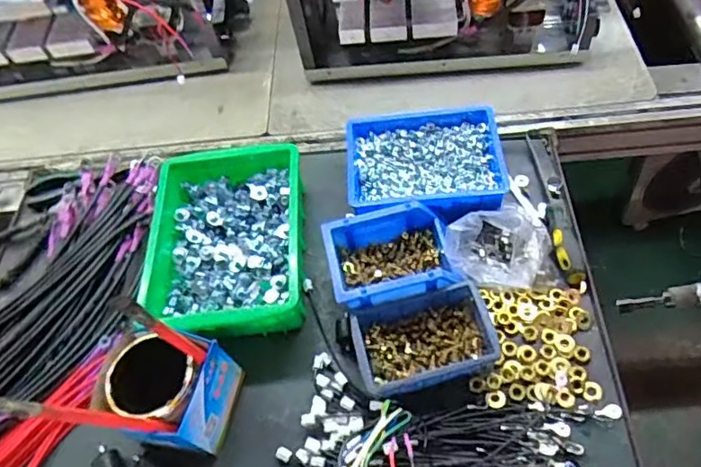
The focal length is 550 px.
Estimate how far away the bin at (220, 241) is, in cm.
69.2
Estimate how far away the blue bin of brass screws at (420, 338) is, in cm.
59.6
